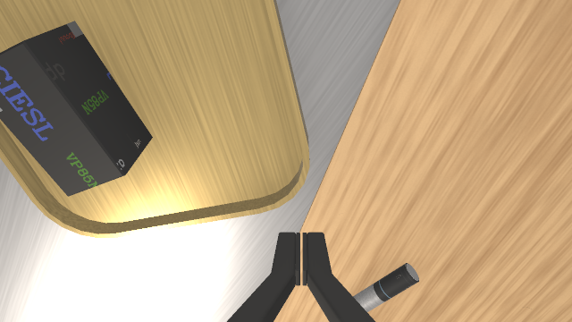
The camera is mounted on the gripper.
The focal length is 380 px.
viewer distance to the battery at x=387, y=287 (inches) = 10.2
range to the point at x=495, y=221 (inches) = 9.5
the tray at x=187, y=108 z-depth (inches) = 8.1
